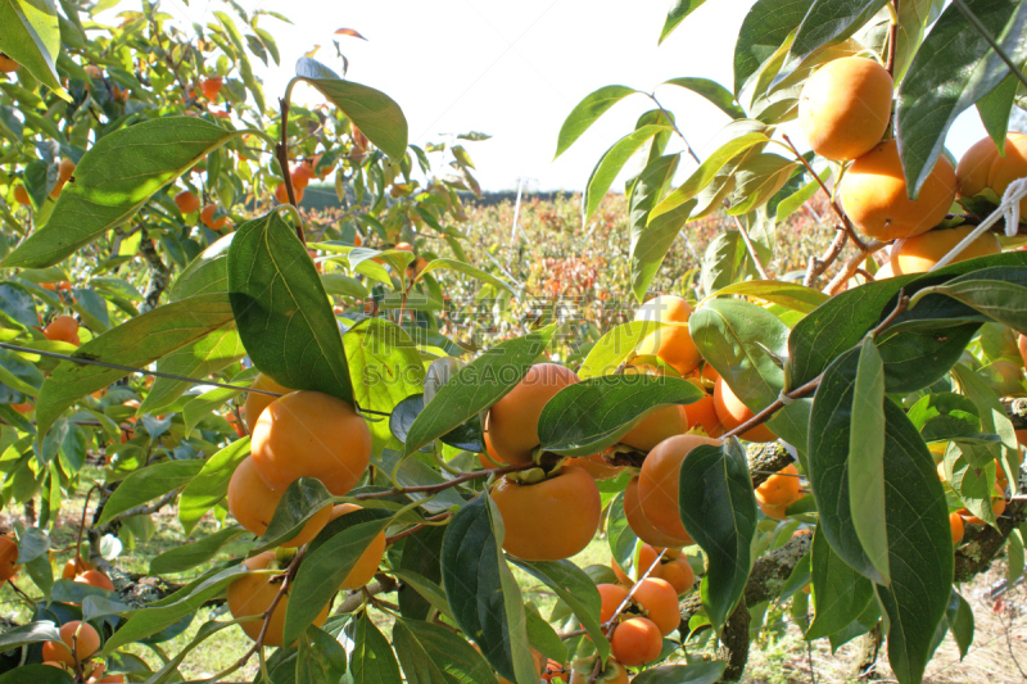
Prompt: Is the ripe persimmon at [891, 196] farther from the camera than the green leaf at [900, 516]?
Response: yes

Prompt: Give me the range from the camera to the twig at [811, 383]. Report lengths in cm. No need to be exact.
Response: 39 centimetres

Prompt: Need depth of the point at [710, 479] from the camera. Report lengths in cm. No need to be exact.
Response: 42 centimetres

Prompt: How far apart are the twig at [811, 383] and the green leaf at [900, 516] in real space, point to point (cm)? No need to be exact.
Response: 8 centimetres

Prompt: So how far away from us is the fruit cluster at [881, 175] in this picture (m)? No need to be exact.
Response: 0.53 metres

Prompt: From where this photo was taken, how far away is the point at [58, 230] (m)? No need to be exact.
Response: 0.47 metres

